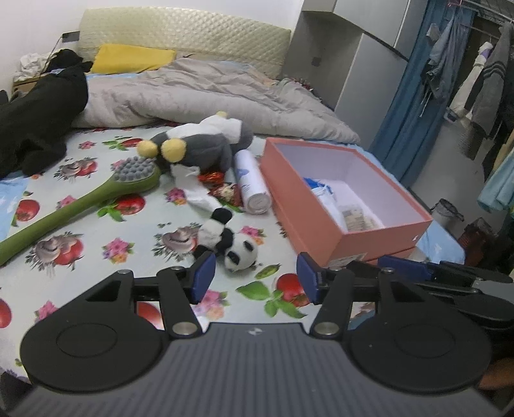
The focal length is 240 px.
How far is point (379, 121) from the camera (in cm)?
225.0
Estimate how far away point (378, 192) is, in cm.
60.7
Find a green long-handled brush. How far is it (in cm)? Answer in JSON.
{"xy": [80, 205], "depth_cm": 36.8}
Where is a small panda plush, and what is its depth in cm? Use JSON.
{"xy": [229, 240], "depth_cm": 36.8}
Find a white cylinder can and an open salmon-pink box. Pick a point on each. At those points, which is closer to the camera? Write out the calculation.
White cylinder can: at (251, 181), depth ≈ 52.3 cm
Open salmon-pink box: at (345, 192), depth ≈ 68.7 cm
Comparison: 52.3 < 68.7
Closer to the camera: white cylinder can
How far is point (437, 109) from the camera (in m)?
1.658
